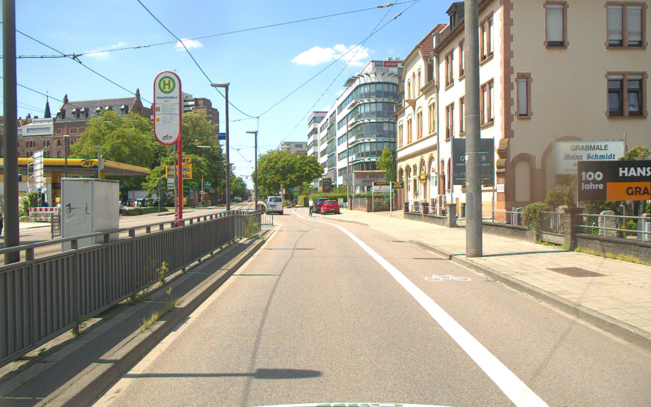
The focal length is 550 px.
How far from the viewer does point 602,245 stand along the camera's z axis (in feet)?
41.6

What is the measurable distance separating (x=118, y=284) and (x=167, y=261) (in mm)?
2311

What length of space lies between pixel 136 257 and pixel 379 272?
5.39 meters

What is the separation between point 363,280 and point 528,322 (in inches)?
151

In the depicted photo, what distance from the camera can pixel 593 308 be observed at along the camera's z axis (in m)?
7.25

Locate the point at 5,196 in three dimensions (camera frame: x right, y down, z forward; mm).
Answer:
(-2703, -27, 4552)

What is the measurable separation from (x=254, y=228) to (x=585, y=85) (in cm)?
1790

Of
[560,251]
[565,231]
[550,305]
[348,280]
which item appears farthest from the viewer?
[565,231]

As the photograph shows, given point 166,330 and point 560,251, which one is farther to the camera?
point 560,251

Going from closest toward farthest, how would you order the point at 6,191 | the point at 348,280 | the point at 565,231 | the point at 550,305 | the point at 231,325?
the point at 6,191 → the point at 231,325 → the point at 550,305 → the point at 348,280 → the point at 565,231

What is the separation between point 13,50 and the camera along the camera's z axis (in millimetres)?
4587

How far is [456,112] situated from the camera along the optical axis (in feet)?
115

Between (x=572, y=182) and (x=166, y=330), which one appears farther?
(x=572, y=182)

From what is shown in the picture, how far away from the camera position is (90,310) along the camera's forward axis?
577 centimetres

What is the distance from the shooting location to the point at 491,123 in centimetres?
2891

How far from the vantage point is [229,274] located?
34.5 ft

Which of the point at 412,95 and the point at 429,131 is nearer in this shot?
the point at 429,131

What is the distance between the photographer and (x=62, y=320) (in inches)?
204

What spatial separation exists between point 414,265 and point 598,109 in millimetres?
19797

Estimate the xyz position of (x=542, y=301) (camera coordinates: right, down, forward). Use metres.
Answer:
(3.23, 1.47, 8.35)

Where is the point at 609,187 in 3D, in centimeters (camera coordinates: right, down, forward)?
(729, -31, 1431)

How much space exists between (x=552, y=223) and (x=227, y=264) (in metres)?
9.43

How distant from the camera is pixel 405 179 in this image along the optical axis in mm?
51421
